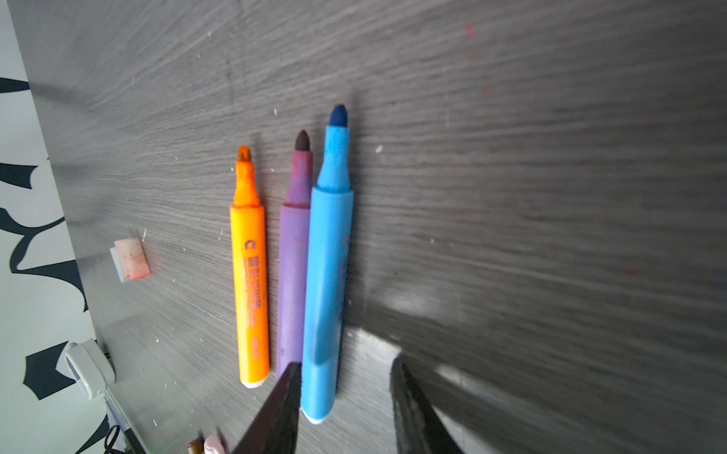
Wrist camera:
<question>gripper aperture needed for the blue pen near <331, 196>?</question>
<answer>Maybe 14 millimetres.</answer>
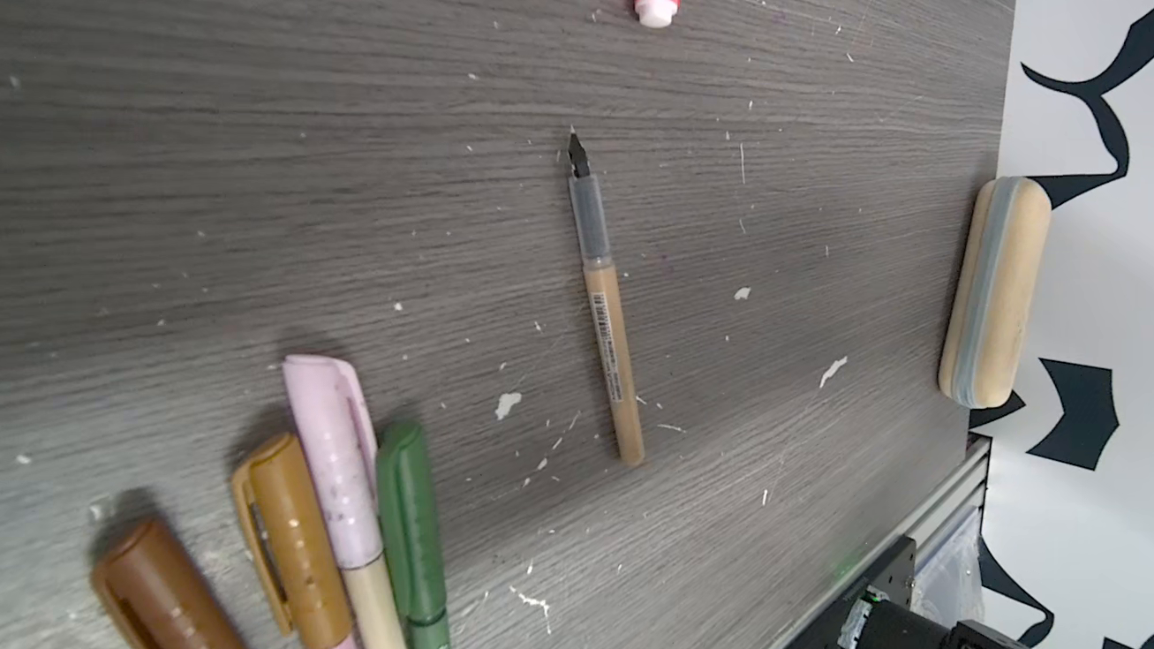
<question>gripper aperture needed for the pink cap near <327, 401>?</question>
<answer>Maybe 18 millimetres.</answer>
